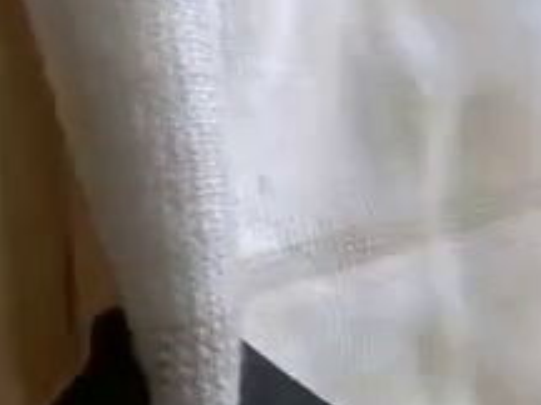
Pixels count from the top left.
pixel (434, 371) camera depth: 0.156 meters
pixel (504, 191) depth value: 0.166 meters
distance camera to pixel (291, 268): 0.143 meters
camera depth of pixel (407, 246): 0.156 meters
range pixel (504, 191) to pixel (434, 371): 0.038 meters
